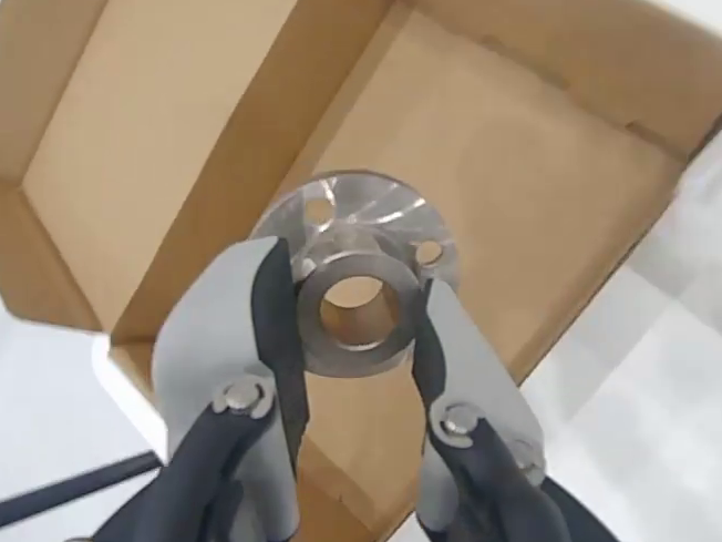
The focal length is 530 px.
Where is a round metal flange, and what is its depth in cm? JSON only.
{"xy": [363, 238], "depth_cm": 13.4}
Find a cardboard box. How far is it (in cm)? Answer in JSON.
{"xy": [216, 27], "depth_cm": 32.4}
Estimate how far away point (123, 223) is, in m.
0.348
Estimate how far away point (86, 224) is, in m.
0.368
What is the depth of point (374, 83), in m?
0.333
